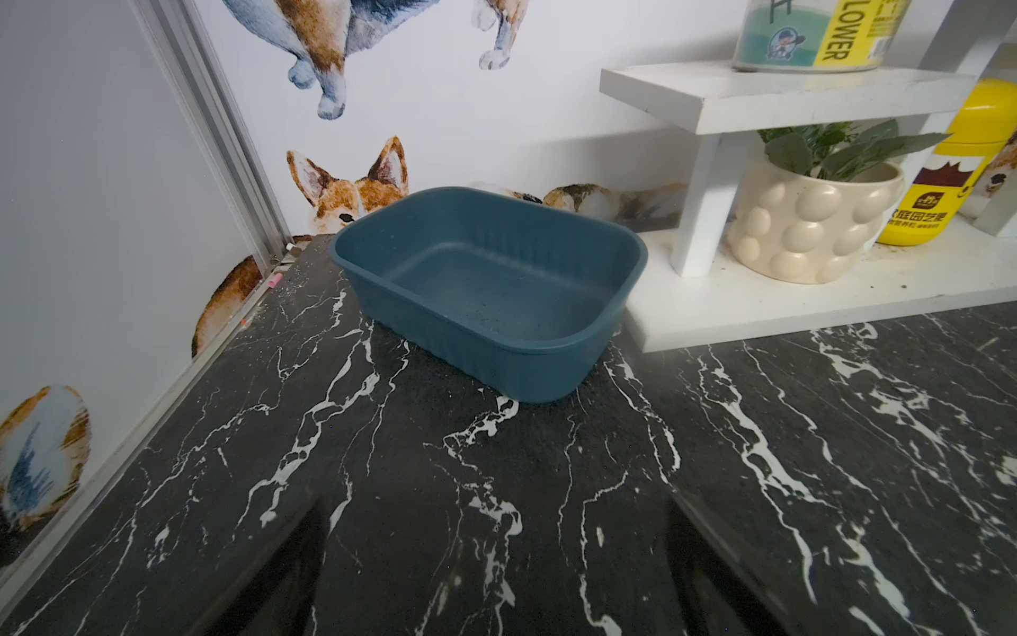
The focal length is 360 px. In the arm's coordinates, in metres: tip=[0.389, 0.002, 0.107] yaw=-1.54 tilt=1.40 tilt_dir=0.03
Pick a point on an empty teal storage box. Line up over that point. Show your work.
Empty teal storage box: pixel (496, 363)
Spot straight below the gripper: (508, 631)
Offset right in the picture ≈ -0.003 m
Offset up in the picture ≈ 0.117 m
Picture right, in the arm's axes = (cos(yaw), sin(yaw)) = (cos(-1.54), sin(-1.54)) = (0.031, -1.000)
Picture up, in the arm's axes = (-sin(yaw), cos(yaw)) = (1.000, 0.031)
Move = offset right × picture right + offset up × picture up = -0.003 × (0.031, -1.000) + 0.117 × (1.000, 0.031) = (0.117, 0.007) m
New position = tip + move = (0.389, 0.002) + (0.117, 0.007) = (0.506, 0.009) m
Distance to move = √(0.117² + 0.007²) = 0.117 m
Already lined up (within 0.02 m)? 0.117 ≥ 0.02, so no
